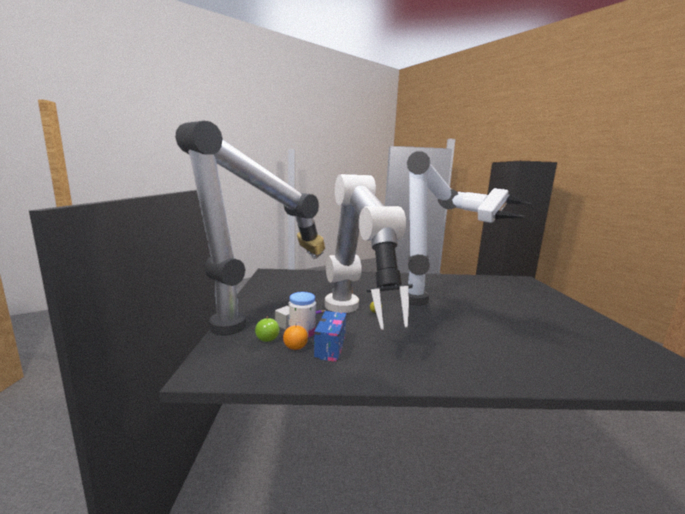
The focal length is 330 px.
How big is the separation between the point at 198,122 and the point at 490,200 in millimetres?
973

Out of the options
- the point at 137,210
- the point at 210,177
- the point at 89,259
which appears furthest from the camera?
the point at 137,210

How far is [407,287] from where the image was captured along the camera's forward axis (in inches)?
32.74

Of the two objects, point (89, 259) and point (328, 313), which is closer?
point (89, 259)

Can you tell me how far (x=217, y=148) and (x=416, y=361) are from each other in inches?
29.54

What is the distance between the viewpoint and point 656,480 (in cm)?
135.0

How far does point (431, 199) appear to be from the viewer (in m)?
2.31

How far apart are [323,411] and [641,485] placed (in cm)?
135.3

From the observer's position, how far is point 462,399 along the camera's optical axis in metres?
0.73

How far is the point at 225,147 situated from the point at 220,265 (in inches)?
12.46

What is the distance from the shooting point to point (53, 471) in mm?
1282

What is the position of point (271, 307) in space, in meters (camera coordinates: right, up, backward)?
(-0.250, -0.181, -1.165)

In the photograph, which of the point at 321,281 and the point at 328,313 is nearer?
the point at 328,313

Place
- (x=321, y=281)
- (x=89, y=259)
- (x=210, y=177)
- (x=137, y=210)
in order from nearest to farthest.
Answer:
(x=89, y=259) < (x=210, y=177) < (x=137, y=210) < (x=321, y=281)

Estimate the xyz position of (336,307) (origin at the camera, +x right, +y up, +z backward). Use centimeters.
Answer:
(-1.9, -17.6, -113.8)

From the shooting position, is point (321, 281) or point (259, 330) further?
point (321, 281)

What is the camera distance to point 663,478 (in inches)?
53.53

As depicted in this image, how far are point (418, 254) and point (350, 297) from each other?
29.3 centimetres

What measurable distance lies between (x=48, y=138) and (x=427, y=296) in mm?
2017

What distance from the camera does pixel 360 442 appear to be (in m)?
1.48

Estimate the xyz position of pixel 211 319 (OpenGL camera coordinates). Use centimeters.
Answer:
(-38.8, -18.7, -97.7)

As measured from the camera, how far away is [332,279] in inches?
44.06

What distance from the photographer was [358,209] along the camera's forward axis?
3.135 feet
